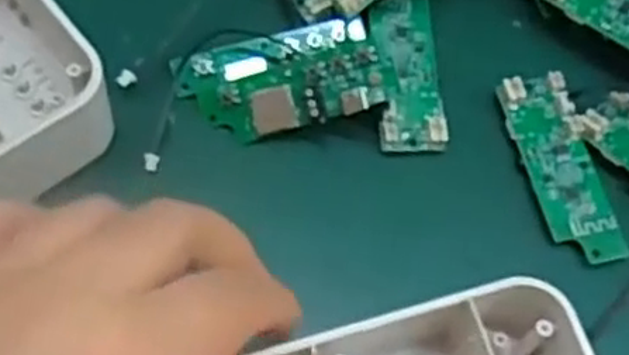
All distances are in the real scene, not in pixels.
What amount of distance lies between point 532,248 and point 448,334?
45 millimetres

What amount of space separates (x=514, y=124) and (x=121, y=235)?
155mm

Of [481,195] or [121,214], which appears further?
[481,195]

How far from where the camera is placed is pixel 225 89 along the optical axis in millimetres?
334

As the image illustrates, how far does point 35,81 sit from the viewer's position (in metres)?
0.335

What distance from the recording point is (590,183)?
1.082 feet

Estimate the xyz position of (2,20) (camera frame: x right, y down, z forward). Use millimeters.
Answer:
(-114, -57, 344)

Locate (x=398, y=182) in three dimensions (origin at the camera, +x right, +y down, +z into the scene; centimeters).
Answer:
(2.9, 0.2, 33.3)

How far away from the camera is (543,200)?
1.068 feet

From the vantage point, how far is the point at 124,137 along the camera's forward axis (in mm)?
329

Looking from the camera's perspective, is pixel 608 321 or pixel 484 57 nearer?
pixel 608 321

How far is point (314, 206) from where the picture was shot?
32.9 cm

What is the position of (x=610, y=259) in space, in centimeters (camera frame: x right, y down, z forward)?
(9.8, 2.7, 32.0)

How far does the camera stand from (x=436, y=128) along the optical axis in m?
0.330

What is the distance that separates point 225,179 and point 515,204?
0.328ft

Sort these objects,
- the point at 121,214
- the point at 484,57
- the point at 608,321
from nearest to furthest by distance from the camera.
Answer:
1. the point at 121,214
2. the point at 608,321
3. the point at 484,57

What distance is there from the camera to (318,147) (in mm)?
337

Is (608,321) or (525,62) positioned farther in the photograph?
(525,62)

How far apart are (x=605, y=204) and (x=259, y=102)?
0.123 m

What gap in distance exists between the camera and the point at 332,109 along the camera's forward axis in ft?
1.064

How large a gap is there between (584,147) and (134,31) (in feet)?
0.549

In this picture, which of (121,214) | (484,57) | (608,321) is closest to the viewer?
(121,214)

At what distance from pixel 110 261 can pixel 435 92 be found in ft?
0.494
